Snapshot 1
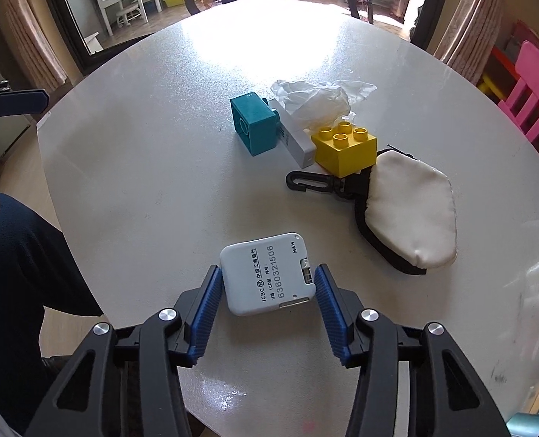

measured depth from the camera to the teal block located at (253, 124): 5.2 inches
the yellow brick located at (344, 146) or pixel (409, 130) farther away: pixel (409, 130)
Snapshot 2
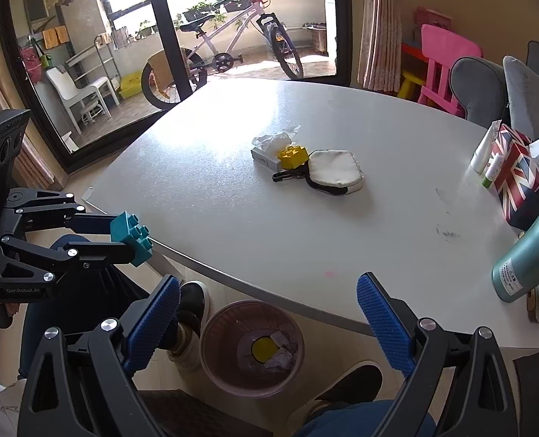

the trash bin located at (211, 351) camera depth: 17.2 inches
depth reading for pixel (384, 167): 12.6 inches
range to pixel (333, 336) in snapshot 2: 22.9 inches
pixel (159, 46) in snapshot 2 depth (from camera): 77.9 inches
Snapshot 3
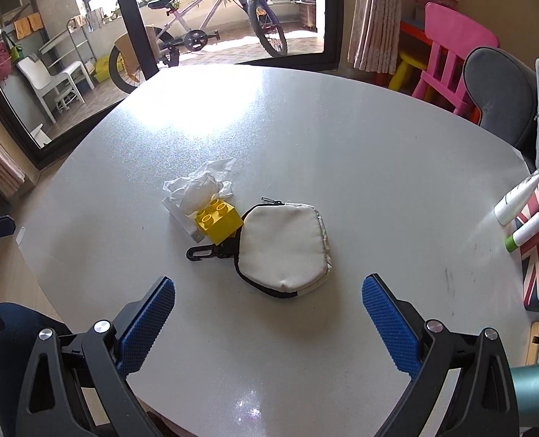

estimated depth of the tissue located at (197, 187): 8.1 inches
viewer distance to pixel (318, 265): 6.9 inches
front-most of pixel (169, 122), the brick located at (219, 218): the brick located at (219, 218)
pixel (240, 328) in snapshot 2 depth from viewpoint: 22.0 inches
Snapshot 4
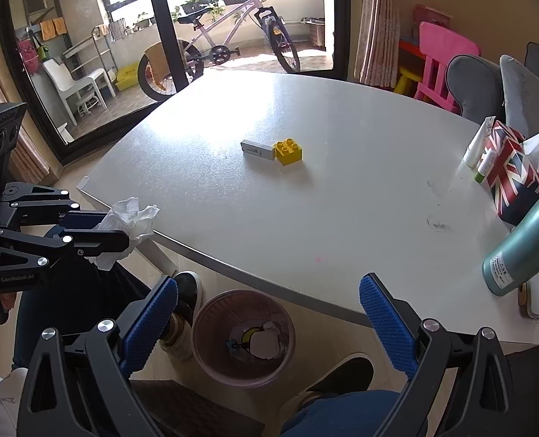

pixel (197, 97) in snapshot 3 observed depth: 14.1 inches
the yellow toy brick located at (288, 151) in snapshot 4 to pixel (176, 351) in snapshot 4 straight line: 22.9 inches
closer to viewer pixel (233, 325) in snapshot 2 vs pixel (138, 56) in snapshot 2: pixel (233, 325) in snapshot 2
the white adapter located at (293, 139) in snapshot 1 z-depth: 5.6 inches
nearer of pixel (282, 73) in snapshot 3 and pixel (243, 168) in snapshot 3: pixel (243, 168) in snapshot 3
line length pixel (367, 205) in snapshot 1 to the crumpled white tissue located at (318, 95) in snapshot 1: 3.1 inches
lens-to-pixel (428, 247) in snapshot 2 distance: 9.2 inches
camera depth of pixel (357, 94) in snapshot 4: 18.2 inches
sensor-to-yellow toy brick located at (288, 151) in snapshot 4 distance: 12.6 inches
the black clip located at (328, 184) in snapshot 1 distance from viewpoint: 5.6 inches
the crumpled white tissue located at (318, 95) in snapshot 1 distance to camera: 5.4 inches
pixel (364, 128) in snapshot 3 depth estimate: 11.1 inches
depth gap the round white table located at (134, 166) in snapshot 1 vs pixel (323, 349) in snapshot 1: 1.9 inches
